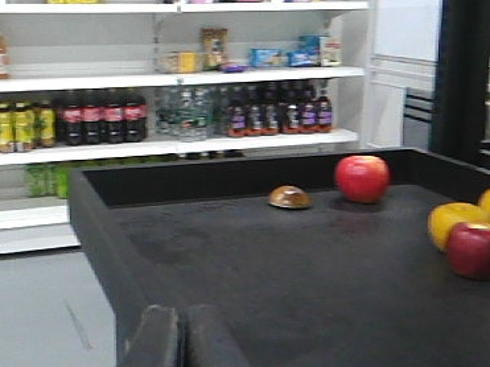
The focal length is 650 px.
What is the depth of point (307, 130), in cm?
309.3
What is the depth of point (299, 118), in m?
3.069
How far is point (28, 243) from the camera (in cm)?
274.9
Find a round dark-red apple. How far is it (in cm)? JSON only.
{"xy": [362, 176], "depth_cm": 118.0}
